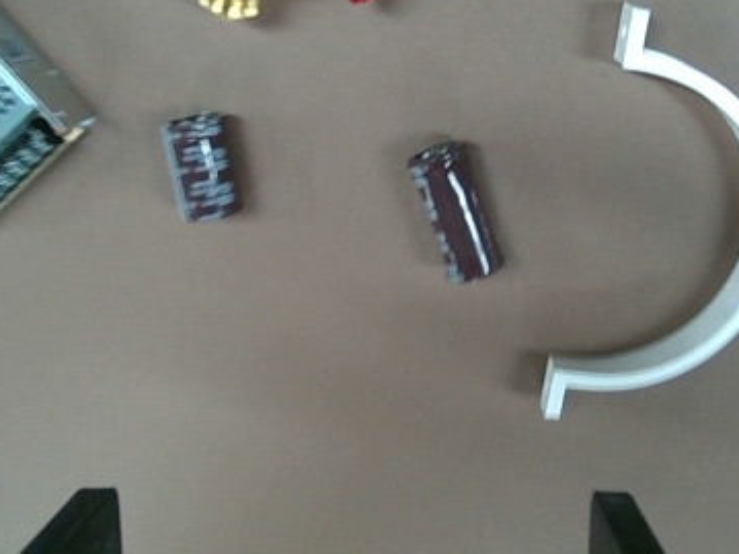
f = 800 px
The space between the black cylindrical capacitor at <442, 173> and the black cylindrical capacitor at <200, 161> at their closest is 0.08 m.
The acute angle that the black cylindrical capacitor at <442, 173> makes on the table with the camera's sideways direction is 68 degrees.
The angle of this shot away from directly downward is 22 degrees.
